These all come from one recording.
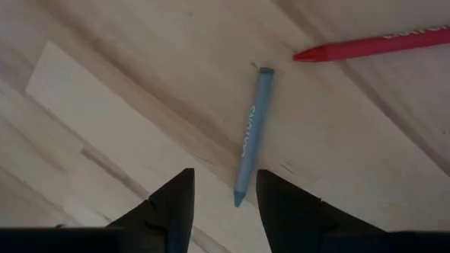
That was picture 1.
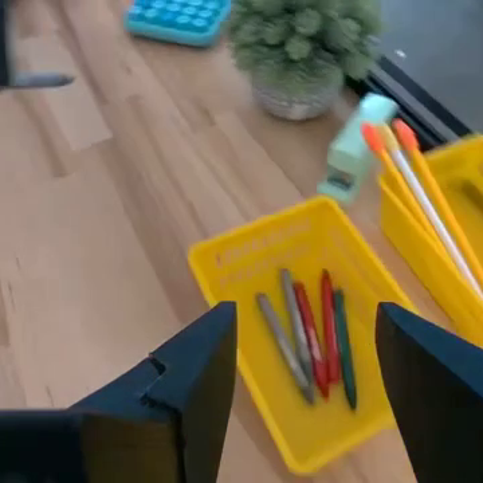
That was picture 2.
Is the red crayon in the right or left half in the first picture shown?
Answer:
right
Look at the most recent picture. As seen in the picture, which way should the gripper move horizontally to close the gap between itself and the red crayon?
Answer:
right
